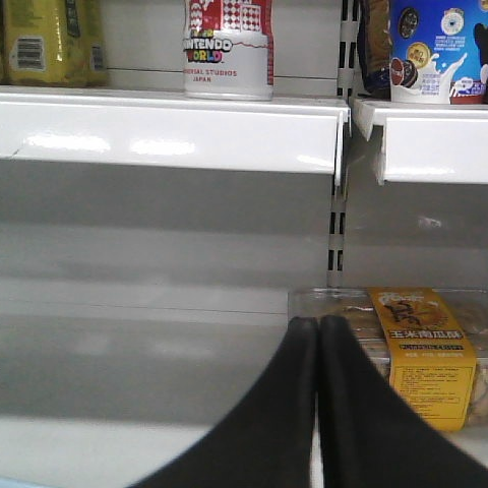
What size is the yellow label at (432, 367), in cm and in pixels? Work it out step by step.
True span ~ 14.8 cm
Edge pixels: (413, 287), (447, 430)
Span in the image = sqrt((447 - 413)**2 + (430 - 287)**2) = 147 px
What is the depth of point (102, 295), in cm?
66.1
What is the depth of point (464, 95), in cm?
34.1
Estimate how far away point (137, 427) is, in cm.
46.7
